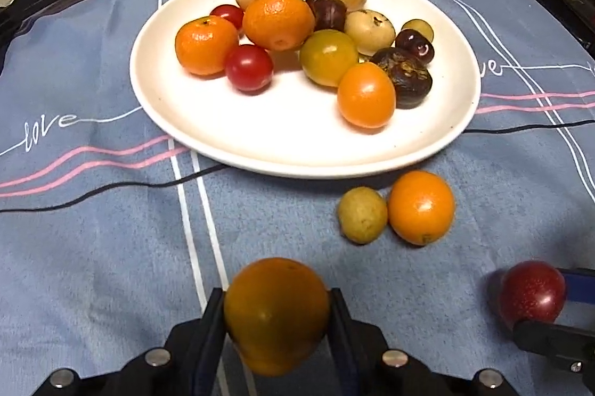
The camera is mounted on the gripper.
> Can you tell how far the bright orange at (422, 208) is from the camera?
Approx. 148 millimeters.
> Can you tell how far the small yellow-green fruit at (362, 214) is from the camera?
Approx. 158 millimeters.
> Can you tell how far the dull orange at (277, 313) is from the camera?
Approx. 98 millimeters.
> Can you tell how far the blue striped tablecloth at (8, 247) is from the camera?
Approx. 172 millimeters.
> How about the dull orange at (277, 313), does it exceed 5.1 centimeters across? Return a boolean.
False
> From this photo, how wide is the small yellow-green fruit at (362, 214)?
Approx. 26 millimeters.
